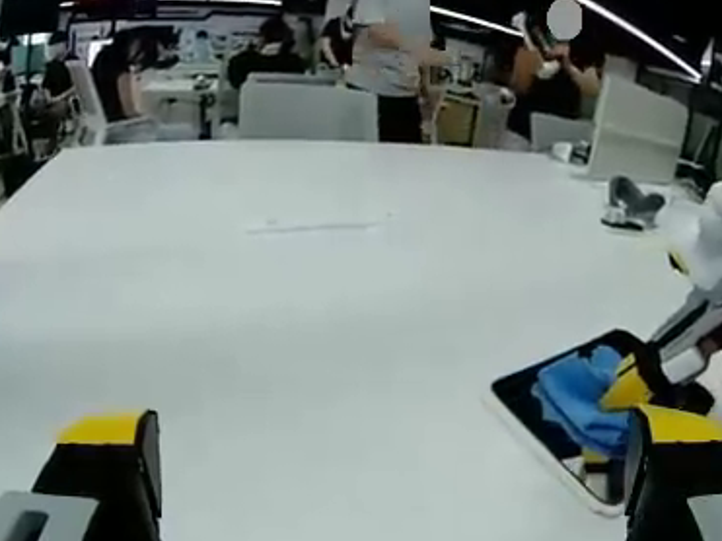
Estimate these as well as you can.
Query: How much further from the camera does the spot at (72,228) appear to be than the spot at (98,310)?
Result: 16.6 cm
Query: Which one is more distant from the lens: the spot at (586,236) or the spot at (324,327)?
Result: the spot at (586,236)
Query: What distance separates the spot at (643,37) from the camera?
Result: 360.6 cm
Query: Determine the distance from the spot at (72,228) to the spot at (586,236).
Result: 94.5 cm
